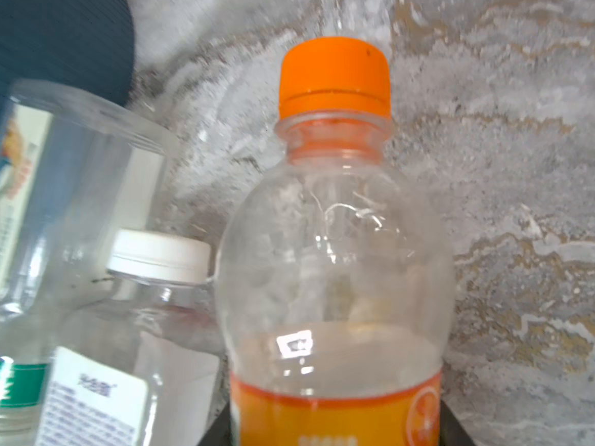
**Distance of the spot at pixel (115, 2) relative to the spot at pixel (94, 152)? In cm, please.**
13.8 centimeters

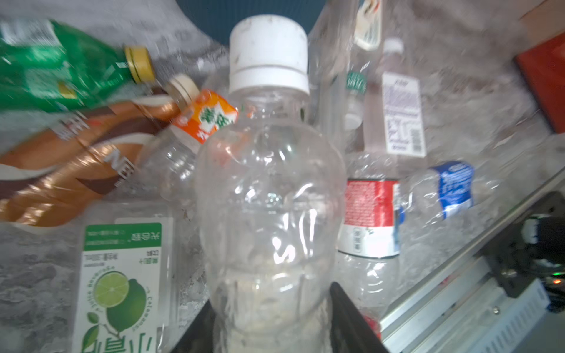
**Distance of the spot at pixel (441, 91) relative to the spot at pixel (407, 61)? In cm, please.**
7.2 centimeters

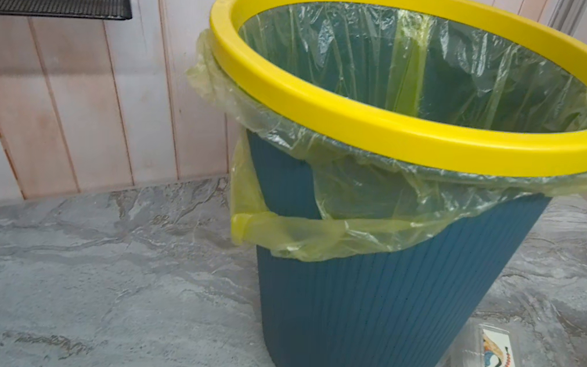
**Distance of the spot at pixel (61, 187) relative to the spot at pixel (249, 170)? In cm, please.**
44.1 centimeters

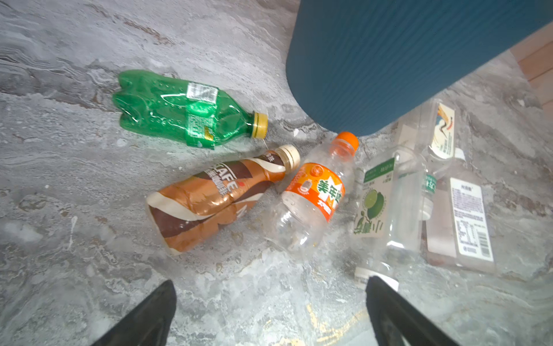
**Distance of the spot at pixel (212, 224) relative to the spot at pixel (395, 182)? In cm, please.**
20.5 centimeters

